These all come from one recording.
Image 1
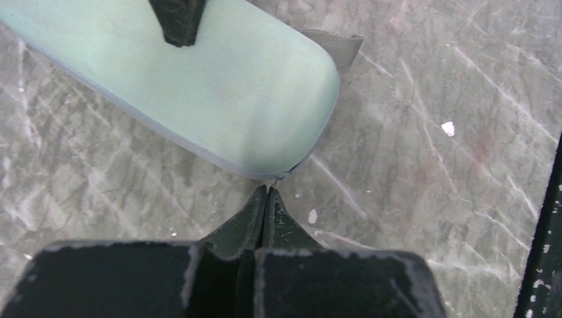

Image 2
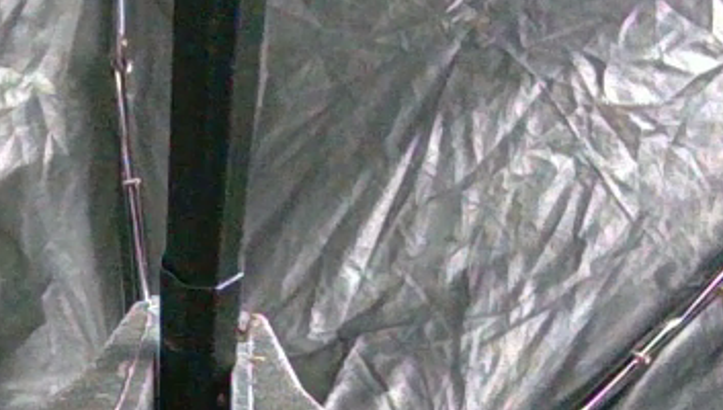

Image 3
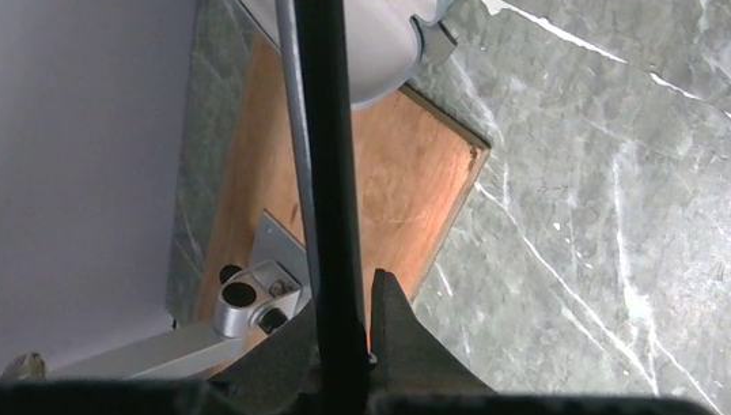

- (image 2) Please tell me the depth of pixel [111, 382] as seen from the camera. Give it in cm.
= 10.6
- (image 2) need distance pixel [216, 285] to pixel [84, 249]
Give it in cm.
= 23.9
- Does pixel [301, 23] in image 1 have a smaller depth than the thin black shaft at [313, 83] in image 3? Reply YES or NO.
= NO.
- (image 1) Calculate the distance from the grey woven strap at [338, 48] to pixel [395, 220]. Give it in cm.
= 11.4
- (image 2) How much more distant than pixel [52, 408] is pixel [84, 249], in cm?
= 23.1
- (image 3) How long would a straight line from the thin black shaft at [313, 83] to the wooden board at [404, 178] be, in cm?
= 32.7
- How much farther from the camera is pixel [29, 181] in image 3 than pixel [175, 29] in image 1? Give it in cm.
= 40.2
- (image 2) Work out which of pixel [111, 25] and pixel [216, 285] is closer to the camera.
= pixel [216, 285]
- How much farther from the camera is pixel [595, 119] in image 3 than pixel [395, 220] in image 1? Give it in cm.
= 14.0
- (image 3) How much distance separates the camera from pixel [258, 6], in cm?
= 41.1
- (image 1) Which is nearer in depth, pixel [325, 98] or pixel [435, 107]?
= pixel [325, 98]
